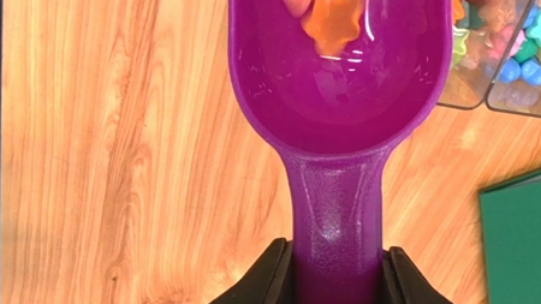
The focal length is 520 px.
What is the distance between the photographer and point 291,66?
0.124 m

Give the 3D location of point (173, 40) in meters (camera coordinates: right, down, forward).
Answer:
(-0.051, -0.060, 0.297)

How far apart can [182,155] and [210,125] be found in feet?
0.093

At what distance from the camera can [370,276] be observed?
11.4cm

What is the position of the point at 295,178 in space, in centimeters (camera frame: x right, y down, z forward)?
(0.6, 0.6, 11.7)

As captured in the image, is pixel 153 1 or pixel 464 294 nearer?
pixel 153 1

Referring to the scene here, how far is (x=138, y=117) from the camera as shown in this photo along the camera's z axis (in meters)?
0.320

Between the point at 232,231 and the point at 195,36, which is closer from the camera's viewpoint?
the point at 195,36

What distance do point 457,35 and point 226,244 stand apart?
0.218m

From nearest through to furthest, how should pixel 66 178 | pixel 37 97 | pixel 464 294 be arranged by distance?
1. pixel 37 97
2. pixel 66 178
3. pixel 464 294

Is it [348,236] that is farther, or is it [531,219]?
[531,219]

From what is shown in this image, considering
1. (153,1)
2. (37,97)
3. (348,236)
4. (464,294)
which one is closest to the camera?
(348,236)

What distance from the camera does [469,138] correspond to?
0.368 m

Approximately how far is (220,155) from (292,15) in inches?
8.88

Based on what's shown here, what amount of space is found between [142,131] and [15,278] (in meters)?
0.147

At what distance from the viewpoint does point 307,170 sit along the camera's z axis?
0.116 meters

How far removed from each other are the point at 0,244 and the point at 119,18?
0.176 m

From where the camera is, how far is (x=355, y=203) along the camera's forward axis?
0.115 metres

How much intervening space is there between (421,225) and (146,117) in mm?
232

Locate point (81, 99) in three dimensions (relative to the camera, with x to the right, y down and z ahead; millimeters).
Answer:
(-104, -29, 309)

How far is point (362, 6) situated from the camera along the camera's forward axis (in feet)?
0.395

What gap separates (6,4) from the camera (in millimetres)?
275

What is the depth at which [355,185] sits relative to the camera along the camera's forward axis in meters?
0.115
